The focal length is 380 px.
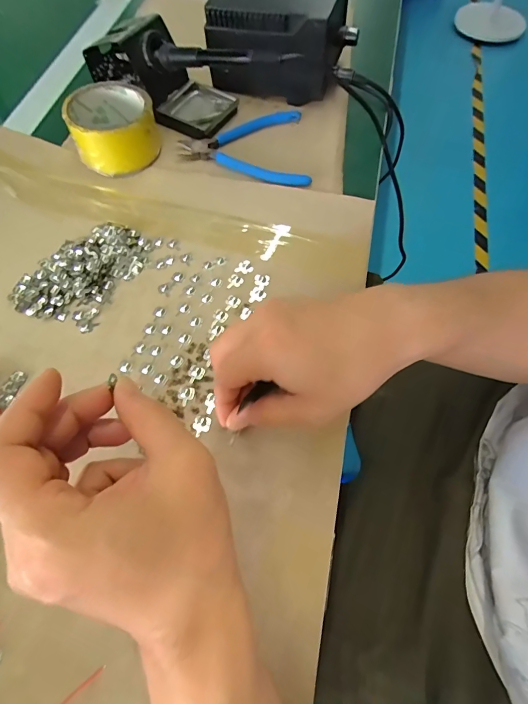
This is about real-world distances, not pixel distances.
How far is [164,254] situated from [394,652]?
0.413 metres

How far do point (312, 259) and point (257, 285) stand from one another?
0.198ft

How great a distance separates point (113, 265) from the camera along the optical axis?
347mm

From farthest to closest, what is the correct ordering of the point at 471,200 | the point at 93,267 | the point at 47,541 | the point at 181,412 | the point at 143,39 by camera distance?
the point at 471,200, the point at 143,39, the point at 93,267, the point at 181,412, the point at 47,541

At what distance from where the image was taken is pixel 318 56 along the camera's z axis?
0.400 meters

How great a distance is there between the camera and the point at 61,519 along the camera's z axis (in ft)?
0.449

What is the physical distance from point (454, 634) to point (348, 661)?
3.82 inches

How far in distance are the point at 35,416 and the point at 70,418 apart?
0.022 metres

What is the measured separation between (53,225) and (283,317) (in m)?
0.283

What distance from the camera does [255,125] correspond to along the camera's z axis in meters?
0.434

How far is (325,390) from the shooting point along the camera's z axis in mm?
226

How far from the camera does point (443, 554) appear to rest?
1.159 feet

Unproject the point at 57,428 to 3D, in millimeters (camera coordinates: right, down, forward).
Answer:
(-101, 37, 183)

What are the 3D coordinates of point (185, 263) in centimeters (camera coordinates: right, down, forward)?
(-7.4, -8.3, 35.1)

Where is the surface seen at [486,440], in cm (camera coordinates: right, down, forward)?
(24.3, 9.7, 41.0)

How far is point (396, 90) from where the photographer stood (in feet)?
5.117

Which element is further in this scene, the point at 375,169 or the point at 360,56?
the point at 360,56

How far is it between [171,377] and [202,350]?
35 mm

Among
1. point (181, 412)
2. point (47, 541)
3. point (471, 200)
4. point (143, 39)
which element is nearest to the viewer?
point (47, 541)

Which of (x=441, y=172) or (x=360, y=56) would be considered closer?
(x=360, y=56)

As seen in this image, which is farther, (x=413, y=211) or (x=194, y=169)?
(x=413, y=211)

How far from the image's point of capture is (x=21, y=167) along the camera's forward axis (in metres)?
0.391

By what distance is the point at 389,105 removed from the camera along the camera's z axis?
45.1cm
